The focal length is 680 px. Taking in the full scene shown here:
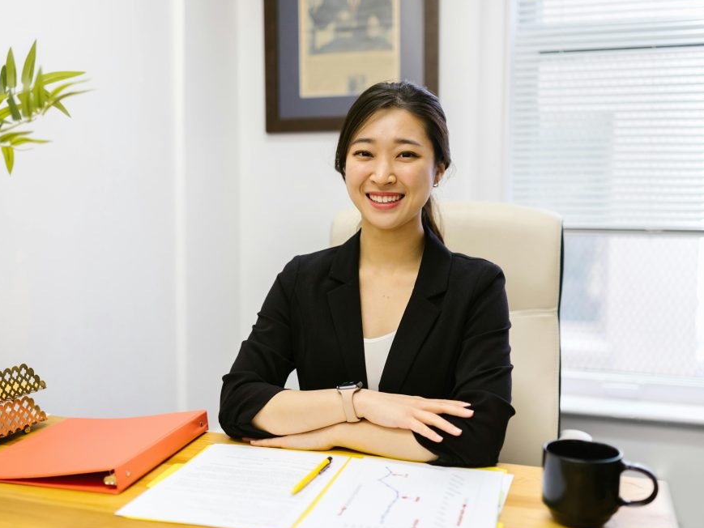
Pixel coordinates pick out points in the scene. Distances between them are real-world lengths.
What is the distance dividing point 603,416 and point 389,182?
1.21 metres

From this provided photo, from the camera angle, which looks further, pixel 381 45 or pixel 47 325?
pixel 381 45

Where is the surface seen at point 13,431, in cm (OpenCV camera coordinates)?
(-53, 26, 105)

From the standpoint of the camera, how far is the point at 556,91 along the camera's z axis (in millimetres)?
2231

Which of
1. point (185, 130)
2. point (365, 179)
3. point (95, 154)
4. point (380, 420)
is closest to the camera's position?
point (380, 420)

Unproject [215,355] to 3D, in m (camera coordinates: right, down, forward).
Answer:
(-0.46, 0.31, 2.28)

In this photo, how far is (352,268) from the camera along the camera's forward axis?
1.36 meters

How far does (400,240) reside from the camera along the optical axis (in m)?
1.37

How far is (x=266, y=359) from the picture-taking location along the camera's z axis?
1.29 m

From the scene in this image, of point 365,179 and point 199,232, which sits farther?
point 199,232

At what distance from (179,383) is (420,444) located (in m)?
1.25

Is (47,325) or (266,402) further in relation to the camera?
(47,325)

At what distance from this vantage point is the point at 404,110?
1.33 metres

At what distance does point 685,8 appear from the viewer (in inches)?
82.9

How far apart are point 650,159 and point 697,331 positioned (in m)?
0.57

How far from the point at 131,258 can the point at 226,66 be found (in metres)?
0.83

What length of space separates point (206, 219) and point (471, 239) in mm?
953

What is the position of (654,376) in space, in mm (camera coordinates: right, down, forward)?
(977, 366, 2212)

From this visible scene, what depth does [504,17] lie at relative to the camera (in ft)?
7.25

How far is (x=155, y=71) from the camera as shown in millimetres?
1928

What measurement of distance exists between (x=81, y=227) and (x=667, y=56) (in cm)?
179

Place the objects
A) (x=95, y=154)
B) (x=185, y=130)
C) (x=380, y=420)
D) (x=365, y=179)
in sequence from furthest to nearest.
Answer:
(x=185, y=130)
(x=95, y=154)
(x=365, y=179)
(x=380, y=420)

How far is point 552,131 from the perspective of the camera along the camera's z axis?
2241 mm
